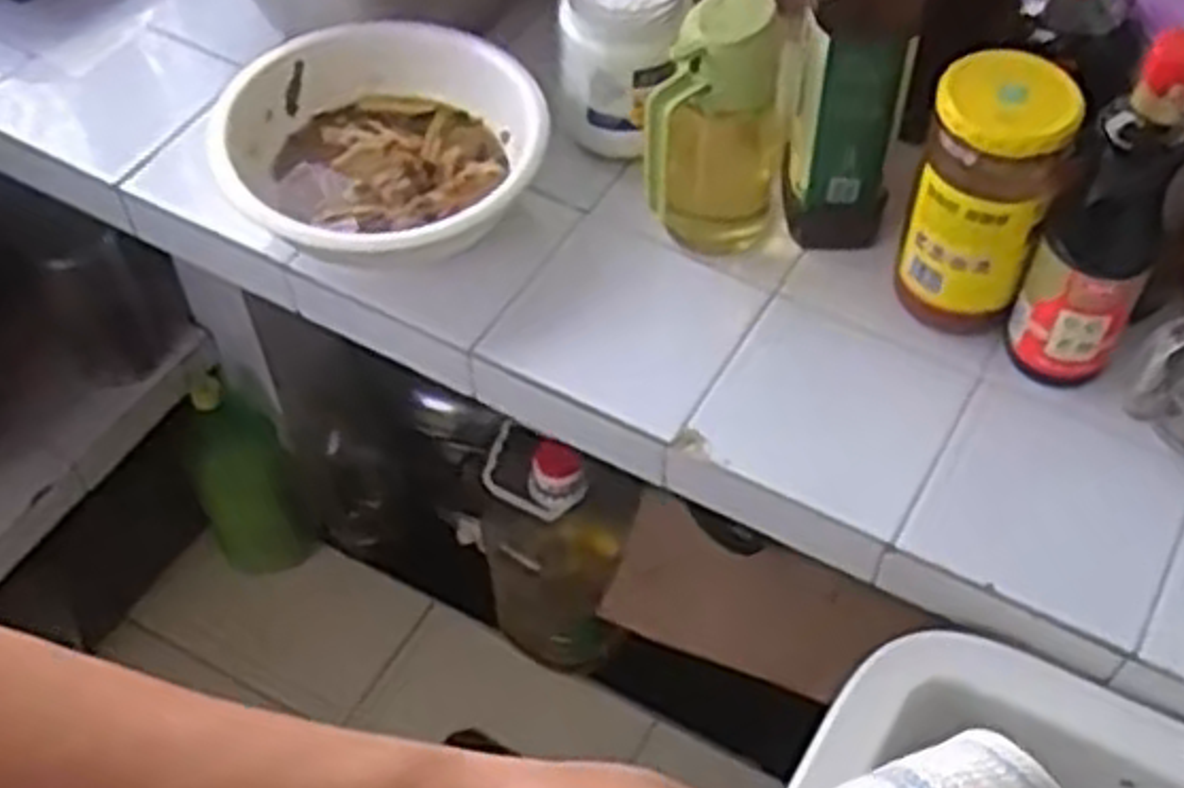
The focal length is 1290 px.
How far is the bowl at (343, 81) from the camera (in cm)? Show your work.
Endpoints: (206, 135), (550, 135)
Real span ≈ 24.1 cm
Span in the image = 550 - 206 = 344 px
Depth = focal length × real span / span in the image = 1290 × 24.1 / 344 = 90.4 cm
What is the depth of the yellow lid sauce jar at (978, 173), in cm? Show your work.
Endpoints: (1026, 52), (934, 327)
Real span ≈ 18.4 cm
Span in the image = √((1026 - 934)² + (327 - 52)²) = 290 px
Depth = focal length × real span / span in the image = 1290 × 18.4 / 290 = 81.8 cm
